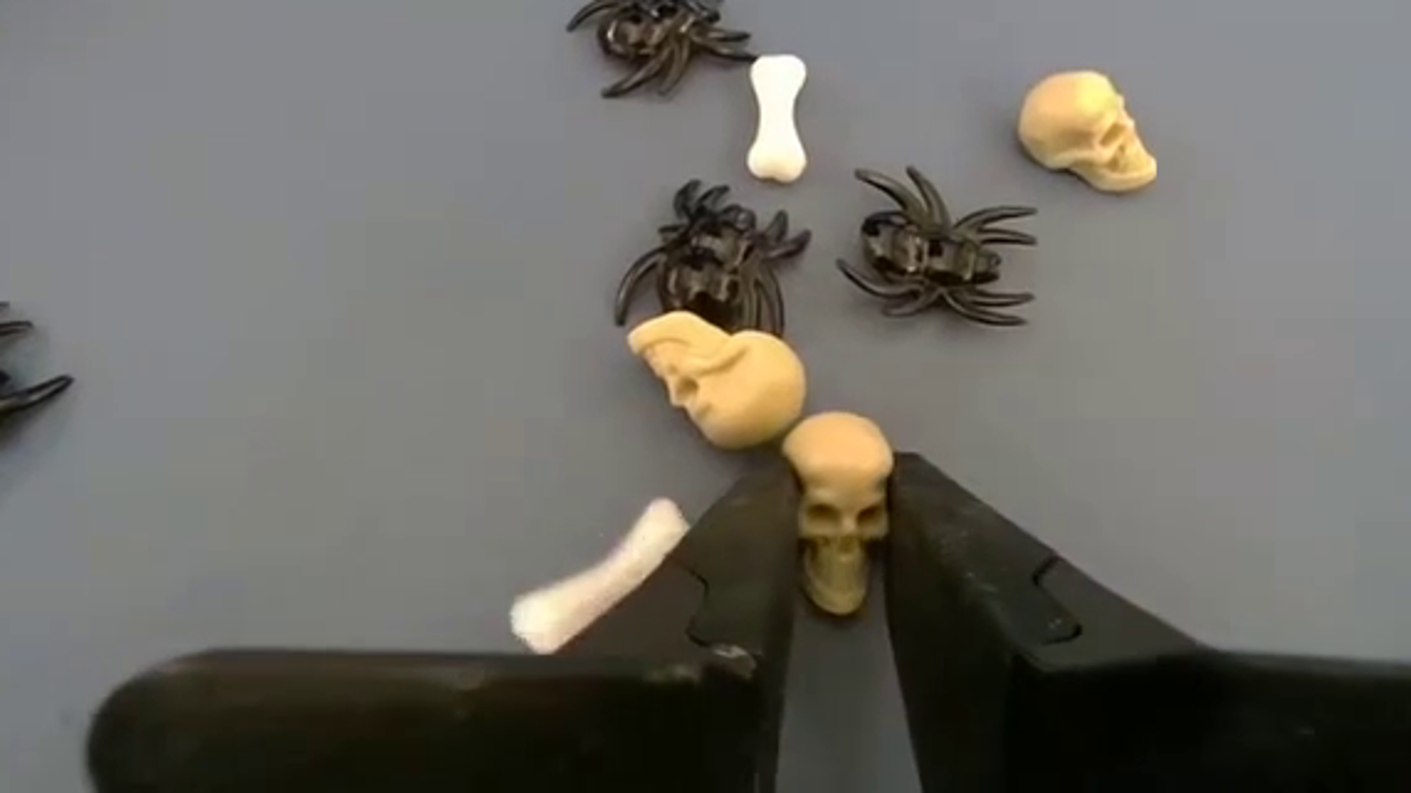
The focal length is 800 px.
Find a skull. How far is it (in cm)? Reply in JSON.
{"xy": [1076, 124], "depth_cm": 13.3}
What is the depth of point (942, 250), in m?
0.128
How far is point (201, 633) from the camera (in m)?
0.097
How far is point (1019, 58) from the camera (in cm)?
15.2
